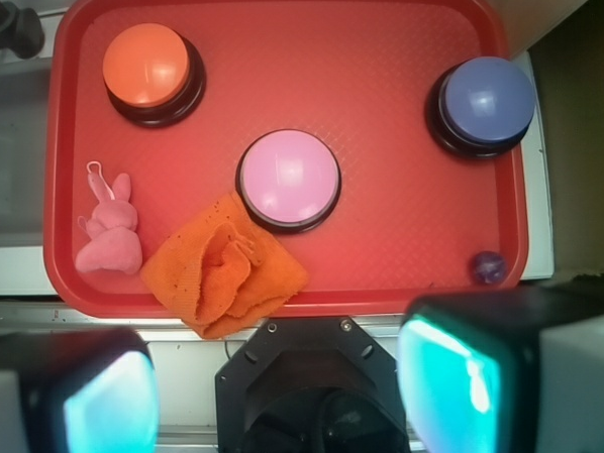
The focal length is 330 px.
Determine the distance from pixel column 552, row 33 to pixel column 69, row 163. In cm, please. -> approximately 46.0 centimeters
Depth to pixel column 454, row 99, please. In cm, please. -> approximately 27.1 centimeters
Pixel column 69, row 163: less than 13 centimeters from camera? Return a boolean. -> false
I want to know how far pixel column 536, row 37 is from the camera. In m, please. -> approximately 0.269 meters
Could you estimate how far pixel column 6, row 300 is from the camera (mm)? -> approximately 268 millimeters
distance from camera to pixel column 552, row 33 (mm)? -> approximately 298 millimeters
